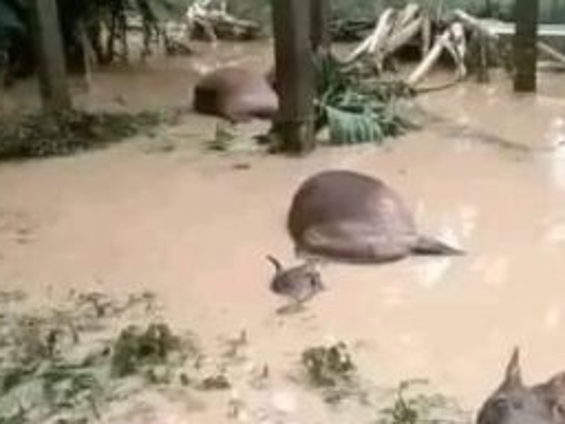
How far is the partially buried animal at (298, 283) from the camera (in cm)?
549.6
